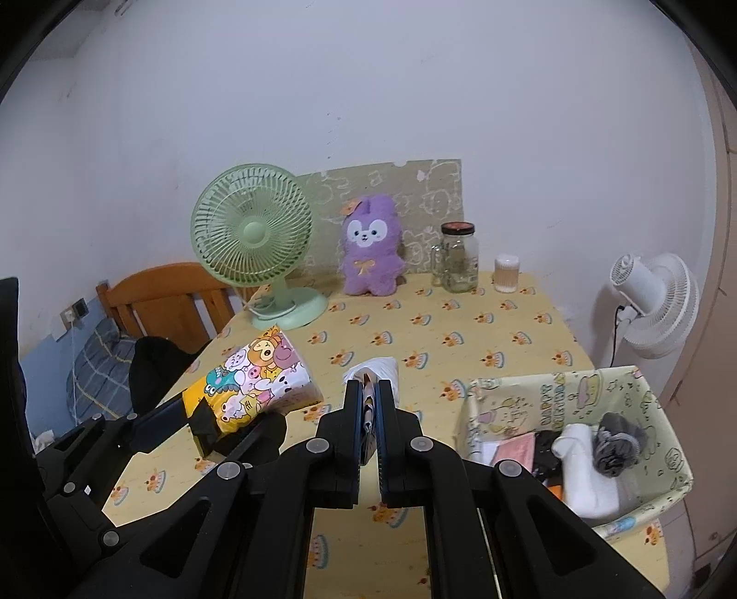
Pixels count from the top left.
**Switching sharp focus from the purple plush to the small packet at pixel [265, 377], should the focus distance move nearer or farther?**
nearer

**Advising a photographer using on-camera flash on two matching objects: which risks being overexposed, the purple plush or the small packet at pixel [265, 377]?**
the small packet

